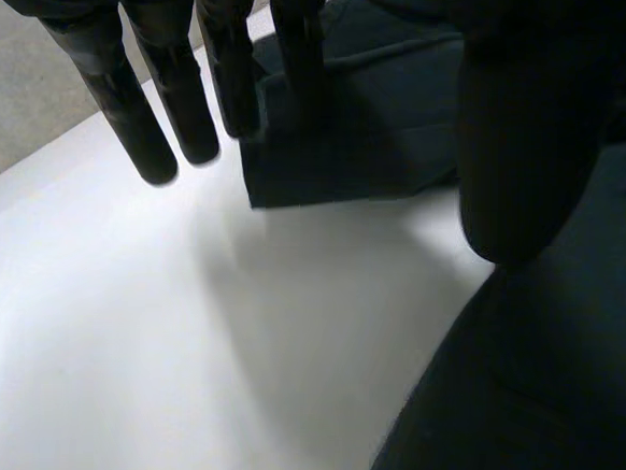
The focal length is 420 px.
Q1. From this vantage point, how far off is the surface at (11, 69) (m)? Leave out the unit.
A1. 0.497

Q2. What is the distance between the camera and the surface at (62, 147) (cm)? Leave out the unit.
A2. 50.6

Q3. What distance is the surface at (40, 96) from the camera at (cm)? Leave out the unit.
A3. 52.4

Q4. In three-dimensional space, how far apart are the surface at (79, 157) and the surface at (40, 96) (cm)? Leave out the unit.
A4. 15.1

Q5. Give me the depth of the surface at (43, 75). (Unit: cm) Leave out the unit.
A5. 51.3

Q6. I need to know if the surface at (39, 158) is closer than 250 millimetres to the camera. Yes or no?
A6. No.

